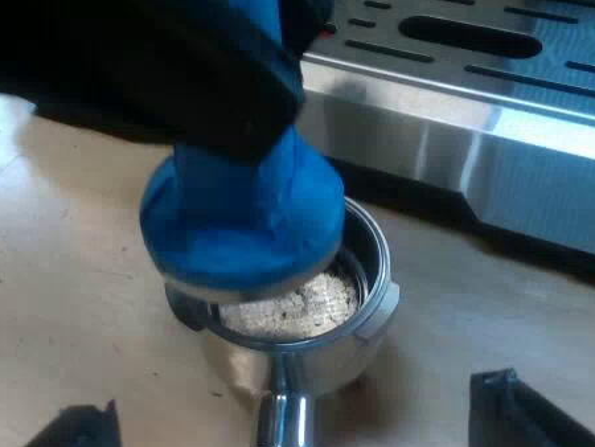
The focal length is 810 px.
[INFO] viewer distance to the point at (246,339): 0.20m
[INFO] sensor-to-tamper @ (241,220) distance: 0.18m
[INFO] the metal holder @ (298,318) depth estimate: 0.22m
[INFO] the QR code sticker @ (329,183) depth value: not in the image
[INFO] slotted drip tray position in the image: (509,78)
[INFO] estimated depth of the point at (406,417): 0.26m
